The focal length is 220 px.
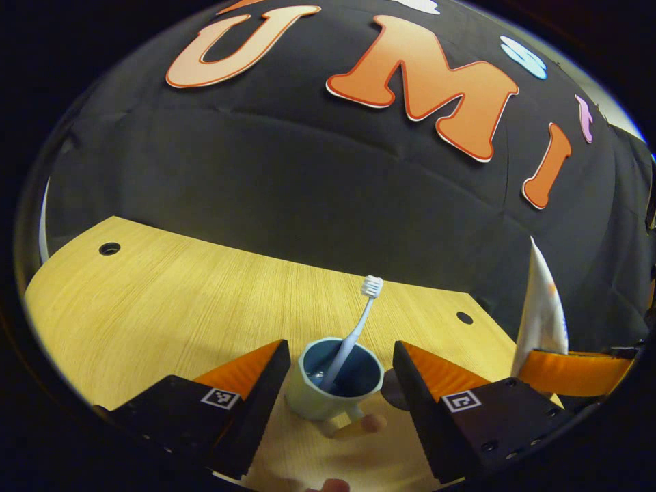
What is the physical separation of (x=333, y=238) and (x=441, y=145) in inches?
12.65

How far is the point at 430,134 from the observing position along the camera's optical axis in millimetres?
349

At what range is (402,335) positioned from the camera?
36.6 centimetres

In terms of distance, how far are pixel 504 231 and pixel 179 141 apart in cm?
82.7

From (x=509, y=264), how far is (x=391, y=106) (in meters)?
0.607

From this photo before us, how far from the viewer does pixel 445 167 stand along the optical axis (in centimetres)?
38.1

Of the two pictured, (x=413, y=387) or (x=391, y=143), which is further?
(x=391, y=143)

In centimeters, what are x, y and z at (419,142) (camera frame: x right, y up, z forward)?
(17.4, 23.3, 35.8)

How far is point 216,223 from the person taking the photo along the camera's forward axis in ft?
1.373

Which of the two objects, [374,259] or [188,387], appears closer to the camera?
[188,387]

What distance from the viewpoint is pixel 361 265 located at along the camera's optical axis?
0.489 meters

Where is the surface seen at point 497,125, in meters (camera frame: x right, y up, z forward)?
(0.387, 0.328, 0.316)

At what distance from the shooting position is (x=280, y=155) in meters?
0.362

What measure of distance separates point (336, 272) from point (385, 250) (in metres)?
0.125

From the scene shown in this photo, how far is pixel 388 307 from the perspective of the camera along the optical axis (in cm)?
43.5

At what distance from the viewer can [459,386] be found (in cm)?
7.2

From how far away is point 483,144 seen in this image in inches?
13.73

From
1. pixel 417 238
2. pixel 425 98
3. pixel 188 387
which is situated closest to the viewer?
pixel 188 387

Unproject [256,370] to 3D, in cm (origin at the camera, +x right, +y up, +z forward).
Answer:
(-4.2, -8.0, 10.1)

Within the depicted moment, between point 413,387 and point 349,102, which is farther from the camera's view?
point 349,102

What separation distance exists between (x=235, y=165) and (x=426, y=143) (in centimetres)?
37.4

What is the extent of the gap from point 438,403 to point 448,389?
0.046ft

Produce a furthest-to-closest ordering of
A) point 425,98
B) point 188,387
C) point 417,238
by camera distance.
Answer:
point 417,238, point 425,98, point 188,387
